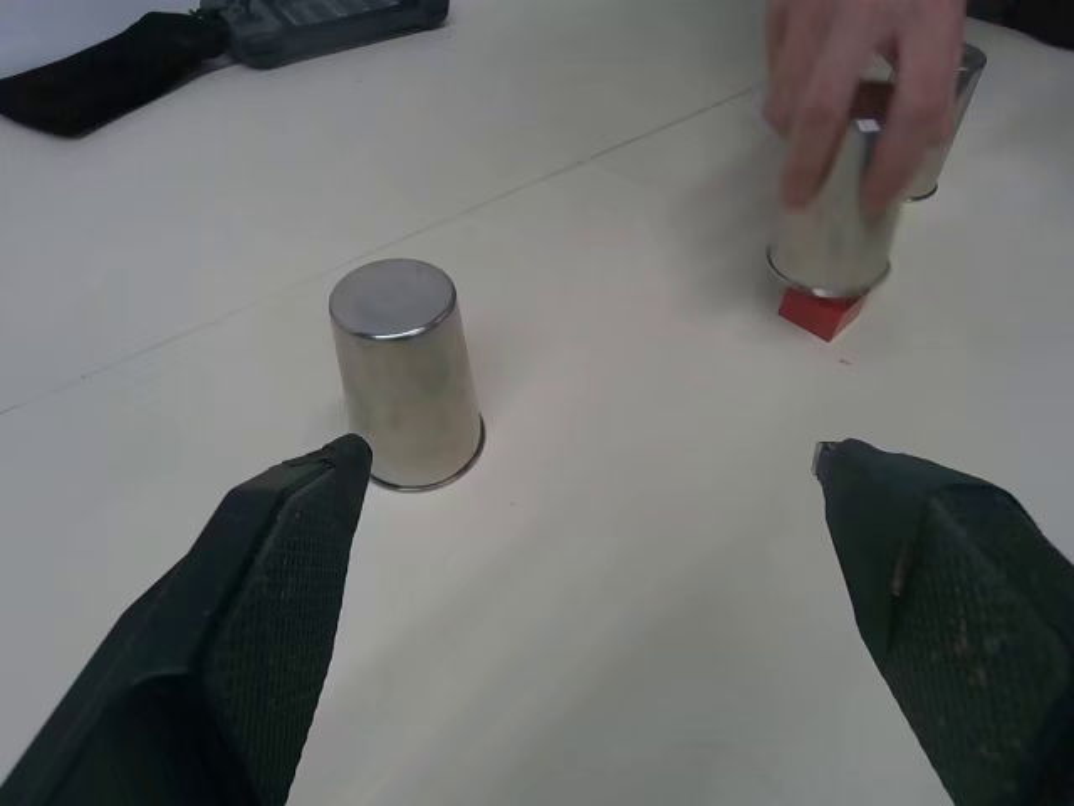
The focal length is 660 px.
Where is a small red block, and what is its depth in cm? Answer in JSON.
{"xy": [826, 318], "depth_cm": 31.8}
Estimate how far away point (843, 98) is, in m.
0.248
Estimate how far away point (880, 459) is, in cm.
8.7
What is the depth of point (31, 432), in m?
0.289
